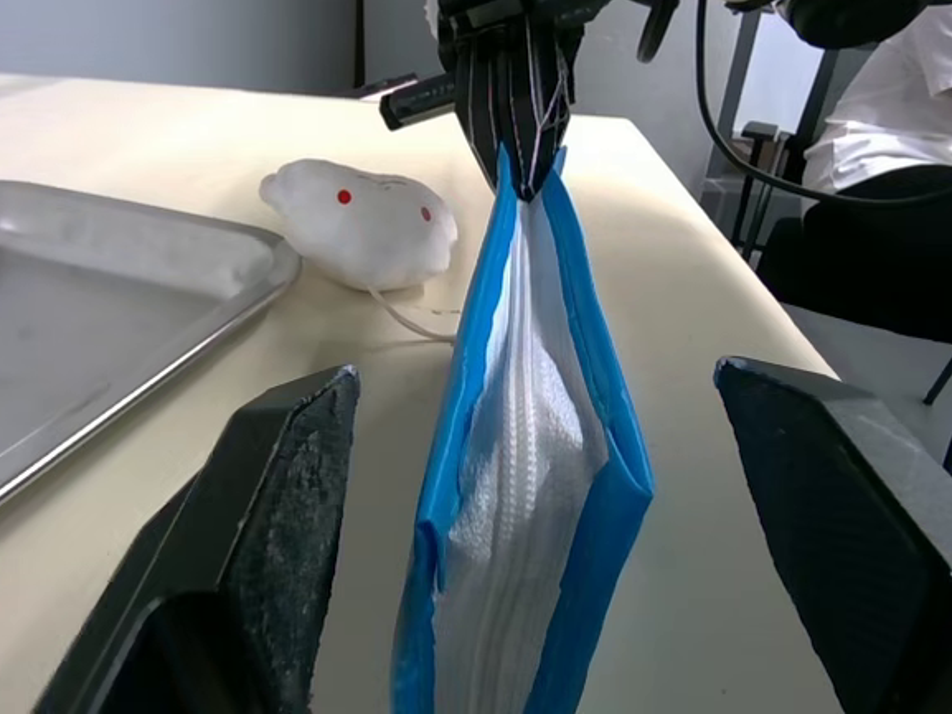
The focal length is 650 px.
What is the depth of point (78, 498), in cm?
17.2
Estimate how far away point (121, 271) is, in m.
0.294
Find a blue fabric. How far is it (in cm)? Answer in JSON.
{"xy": [621, 492], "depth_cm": 9.2}
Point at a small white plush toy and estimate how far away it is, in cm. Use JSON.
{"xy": [375, 231], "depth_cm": 26.3}
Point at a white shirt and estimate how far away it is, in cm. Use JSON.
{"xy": [896, 119], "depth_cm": 107.3}
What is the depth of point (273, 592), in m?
0.062
